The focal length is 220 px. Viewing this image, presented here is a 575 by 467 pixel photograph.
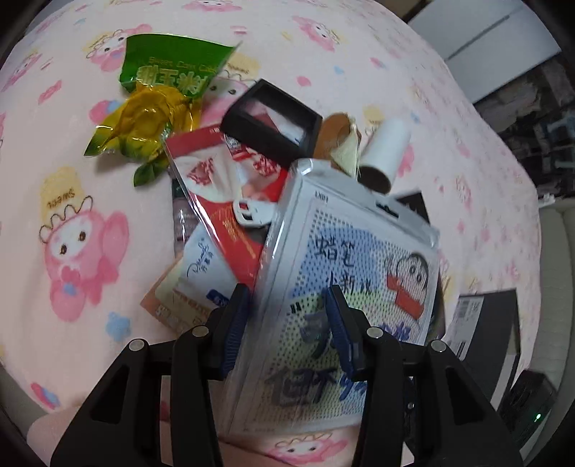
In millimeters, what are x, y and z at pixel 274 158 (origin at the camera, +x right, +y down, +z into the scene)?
(-8, -54, 151)

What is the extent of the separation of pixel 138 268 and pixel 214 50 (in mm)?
171

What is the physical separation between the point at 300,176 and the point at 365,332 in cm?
9.3

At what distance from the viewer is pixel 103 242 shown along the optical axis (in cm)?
10.9

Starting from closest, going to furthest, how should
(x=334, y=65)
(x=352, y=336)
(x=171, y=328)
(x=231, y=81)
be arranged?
(x=352, y=336), (x=171, y=328), (x=231, y=81), (x=334, y=65)

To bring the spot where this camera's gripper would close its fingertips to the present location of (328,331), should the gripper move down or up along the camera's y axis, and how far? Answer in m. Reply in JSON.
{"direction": "down", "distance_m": 0.024}

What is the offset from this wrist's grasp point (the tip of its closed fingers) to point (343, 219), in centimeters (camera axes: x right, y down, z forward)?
(3.6, -4.4, 0.6)

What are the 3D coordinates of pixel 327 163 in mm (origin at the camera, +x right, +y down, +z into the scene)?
(27, -46, 139)

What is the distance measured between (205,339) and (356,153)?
0.633 feet

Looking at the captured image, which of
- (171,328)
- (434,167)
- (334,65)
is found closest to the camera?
(171,328)

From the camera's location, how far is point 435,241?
0.184m

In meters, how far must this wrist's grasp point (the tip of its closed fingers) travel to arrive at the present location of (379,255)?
0.070

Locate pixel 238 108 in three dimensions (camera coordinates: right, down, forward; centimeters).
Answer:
(-3.3, -8.7, 13.3)

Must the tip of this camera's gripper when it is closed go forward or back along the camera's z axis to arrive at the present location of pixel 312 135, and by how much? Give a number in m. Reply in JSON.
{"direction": "forward", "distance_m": 0.028}

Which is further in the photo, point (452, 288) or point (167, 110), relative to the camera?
point (452, 288)

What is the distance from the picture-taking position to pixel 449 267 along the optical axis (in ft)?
0.765

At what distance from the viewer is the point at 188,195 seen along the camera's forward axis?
0.118 metres

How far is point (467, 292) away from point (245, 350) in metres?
0.364

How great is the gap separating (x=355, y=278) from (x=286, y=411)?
0.098 m

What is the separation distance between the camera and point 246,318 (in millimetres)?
106

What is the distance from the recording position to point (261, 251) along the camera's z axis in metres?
0.127

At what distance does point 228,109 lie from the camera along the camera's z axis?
132 millimetres

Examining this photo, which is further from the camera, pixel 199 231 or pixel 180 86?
pixel 180 86

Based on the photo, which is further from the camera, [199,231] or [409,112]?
[409,112]

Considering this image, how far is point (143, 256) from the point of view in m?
0.121

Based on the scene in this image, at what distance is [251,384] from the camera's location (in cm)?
10.2

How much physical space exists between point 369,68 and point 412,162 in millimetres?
168
